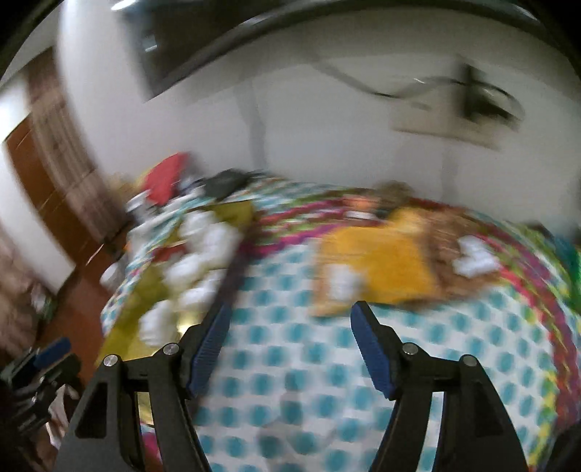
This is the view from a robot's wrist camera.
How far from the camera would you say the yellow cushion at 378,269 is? about 8.0 inches
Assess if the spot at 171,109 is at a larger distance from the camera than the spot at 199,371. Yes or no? yes
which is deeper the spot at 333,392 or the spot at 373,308 the spot at 373,308
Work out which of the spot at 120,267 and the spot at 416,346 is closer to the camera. the spot at 416,346
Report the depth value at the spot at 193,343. about 3.1 inches
